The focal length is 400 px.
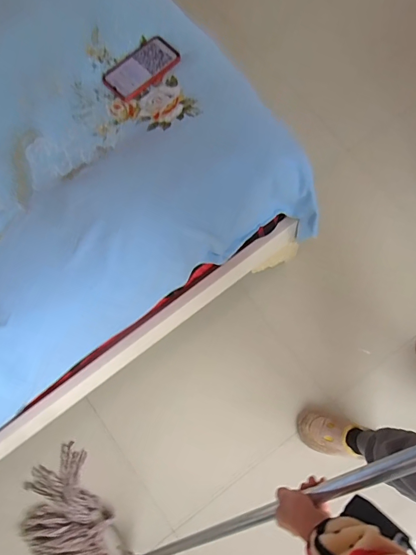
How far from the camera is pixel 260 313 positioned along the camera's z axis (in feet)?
4.166

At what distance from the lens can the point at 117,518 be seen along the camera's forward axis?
1.172 meters

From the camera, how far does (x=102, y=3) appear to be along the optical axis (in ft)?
3.142

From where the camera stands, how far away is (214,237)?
86.3 cm

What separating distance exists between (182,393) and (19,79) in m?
0.925

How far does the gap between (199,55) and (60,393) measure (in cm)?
86.0

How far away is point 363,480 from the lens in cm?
45.2

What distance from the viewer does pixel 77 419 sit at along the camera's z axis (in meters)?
1.267

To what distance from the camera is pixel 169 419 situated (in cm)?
127.1

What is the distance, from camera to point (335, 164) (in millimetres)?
1532

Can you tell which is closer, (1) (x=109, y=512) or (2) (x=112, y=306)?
(2) (x=112, y=306)

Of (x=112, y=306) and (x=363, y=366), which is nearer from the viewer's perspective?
(x=112, y=306)

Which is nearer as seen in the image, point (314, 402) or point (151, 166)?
point (151, 166)

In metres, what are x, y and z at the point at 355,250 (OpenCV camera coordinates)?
(0.564, -0.101, 1.499)

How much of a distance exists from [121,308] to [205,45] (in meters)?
0.625

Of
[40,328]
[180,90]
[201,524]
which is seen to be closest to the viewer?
[40,328]

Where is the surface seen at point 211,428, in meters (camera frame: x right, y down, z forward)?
(0.012, 0.495, 1.258)

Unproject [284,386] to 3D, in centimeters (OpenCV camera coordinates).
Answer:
(24.5, 34.7, 122.2)

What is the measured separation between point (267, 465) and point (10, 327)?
0.886 m

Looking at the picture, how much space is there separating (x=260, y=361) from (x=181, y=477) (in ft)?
1.486

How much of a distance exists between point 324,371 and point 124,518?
2.526ft

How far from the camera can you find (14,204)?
815mm

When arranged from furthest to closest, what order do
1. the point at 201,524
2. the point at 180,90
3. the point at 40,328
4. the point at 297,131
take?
the point at 297,131, the point at 201,524, the point at 180,90, the point at 40,328
